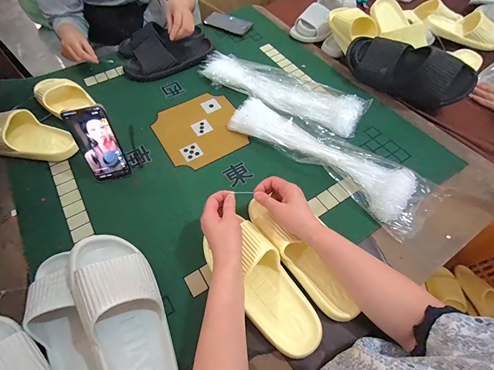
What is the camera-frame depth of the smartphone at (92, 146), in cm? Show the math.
Edge pixels: (80, 108), (115, 178)
True size across the view ≈ 16.1 cm
Size in pixels = √((115 - 80)² + (178 - 108)²) = 78 px
Focal length ≈ 260 px
Depth = focal length × true size / size in pixels = 260 × 16.1 / 78 = 53.7 cm
